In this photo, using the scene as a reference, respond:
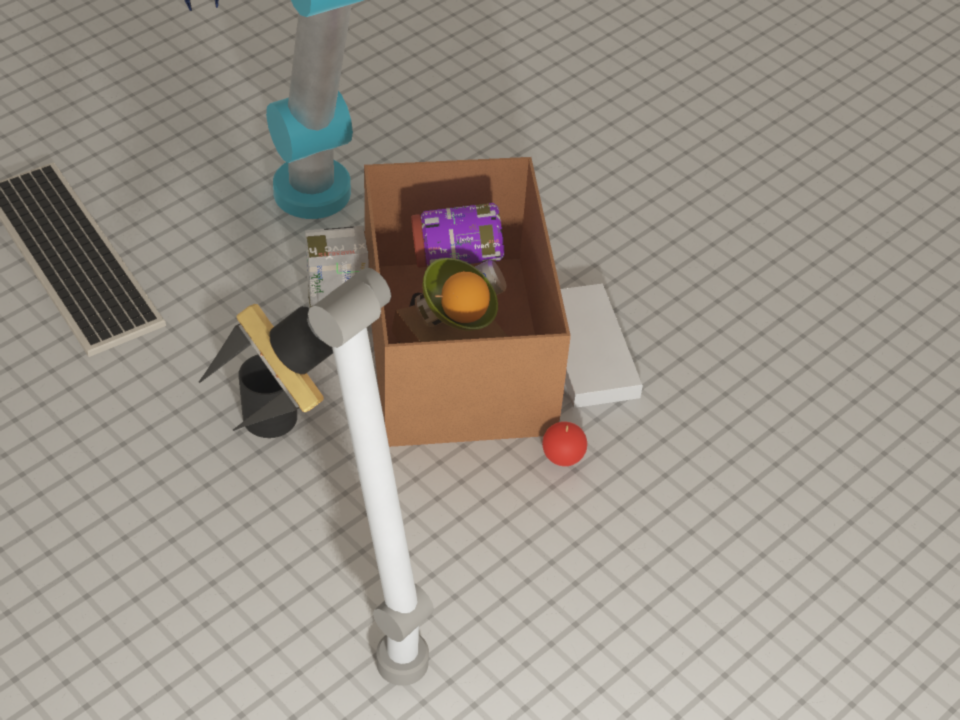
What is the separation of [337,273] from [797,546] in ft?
2.607

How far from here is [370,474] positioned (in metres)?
1.849

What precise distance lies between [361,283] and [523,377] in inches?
24.56

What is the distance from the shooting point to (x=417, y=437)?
7.770 feet

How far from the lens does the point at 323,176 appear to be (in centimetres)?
266.6

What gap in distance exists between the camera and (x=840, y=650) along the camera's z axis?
217.7 cm

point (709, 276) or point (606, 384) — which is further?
point (709, 276)

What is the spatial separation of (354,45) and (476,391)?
38.64 inches

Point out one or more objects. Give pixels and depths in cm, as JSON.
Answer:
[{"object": "jar", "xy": [458, 234], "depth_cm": 238.7}]

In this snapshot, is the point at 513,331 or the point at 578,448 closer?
the point at 578,448

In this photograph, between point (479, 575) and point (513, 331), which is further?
point (513, 331)

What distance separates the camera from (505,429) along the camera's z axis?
2.380m

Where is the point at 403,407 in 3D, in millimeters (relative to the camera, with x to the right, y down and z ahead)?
(-110, 68, 2313)

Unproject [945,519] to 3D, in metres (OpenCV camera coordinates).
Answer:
(0.677, 0.232, 2.334)

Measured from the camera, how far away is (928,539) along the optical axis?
2308 millimetres

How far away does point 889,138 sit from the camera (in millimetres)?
2907

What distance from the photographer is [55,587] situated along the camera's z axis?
86.05 inches

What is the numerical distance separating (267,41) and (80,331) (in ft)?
2.617
